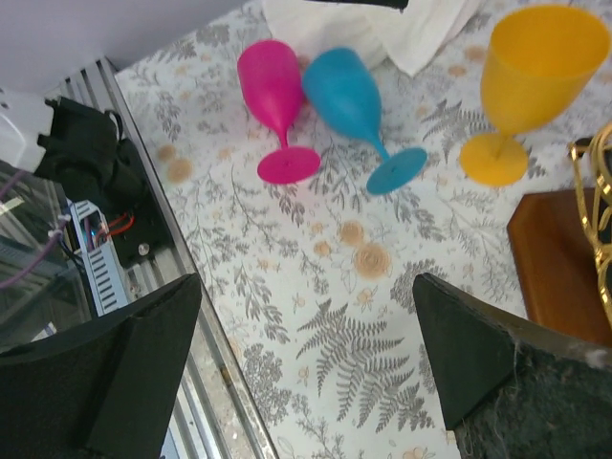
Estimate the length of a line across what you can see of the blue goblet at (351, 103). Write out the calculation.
Real size ≈ 18.0 cm
Edge pixels: (320, 55), (404, 183)
Apparent size = sqrt((404 - 320)^2 + (183 - 55)^2) = 153 px
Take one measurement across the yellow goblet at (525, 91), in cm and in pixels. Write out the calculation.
Real size ≈ 7.5 cm
Edge pixels: (484, 62), (558, 115)
Apparent size = sqrt((558 - 484)^2 + (115 - 62)^2) = 91 px
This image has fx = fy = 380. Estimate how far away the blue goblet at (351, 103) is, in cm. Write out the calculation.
Depth = focal length * real size / apparent size = 380 * 18.0 / 153 = 44.7 cm
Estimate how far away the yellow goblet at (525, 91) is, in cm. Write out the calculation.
Depth = focal length * real size / apparent size = 380 * 7.5 / 91 = 31.3 cm
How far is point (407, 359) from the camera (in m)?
0.370
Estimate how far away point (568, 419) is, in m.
0.062
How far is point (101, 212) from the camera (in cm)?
50.9
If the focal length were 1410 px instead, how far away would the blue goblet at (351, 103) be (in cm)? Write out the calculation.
Depth = focal length * real size / apparent size = 1410 * 18.0 / 153 = 165.9 cm
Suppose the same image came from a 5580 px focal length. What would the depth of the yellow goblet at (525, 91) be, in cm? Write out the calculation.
Depth = focal length * real size / apparent size = 5580 * 7.5 / 91 = 459.9 cm
